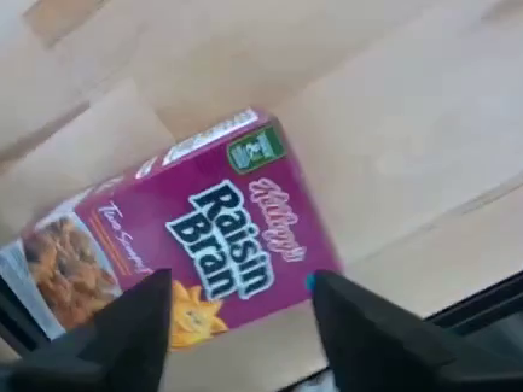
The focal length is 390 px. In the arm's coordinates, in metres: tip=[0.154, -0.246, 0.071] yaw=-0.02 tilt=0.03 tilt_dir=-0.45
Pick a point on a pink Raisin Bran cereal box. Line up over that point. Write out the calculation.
Pink Raisin Bran cereal box: pixel (174, 246)
Going straight down, the gripper lands at: (236, 229)
Offset right in the image ≈ -0.024 m
Offset up in the image ≈ -0.007 m
Image right, in the arm's axes = (cos(yaw), sin(yaw)) = (cos(-0.02), sin(-0.02)) = (1.000, -0.020)
Image up, in the arm's axes = (-sin(yaw), cos(yaw)) = (0.020, 1.000)
Move = offset right × image right + offset up × image up = -0.024 × (1.000, -0.020) + (-0.007) × (0.020, 1.000) = (-0.024, -0.007) m
Target = tip + move = (0.154, -0.246) + (-0.024, -0.007) = (0.130, -0.253) m
Length of the move = √((-0.024)² + (-0.007)²) = 0.025 m
Already lined up (within 0.02 m)? 0.025 ≥ 0.02, so no
